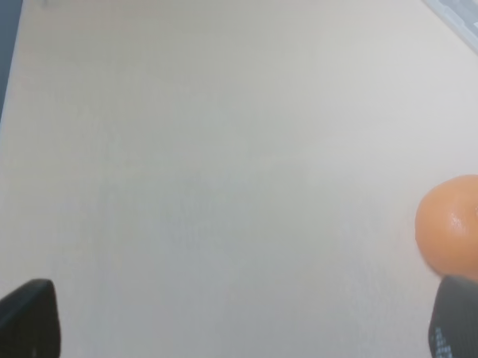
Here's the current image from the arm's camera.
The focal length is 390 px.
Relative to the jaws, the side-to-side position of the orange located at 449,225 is 15.6 cm to the right.
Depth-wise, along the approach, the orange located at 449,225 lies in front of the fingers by 16.3 cm.
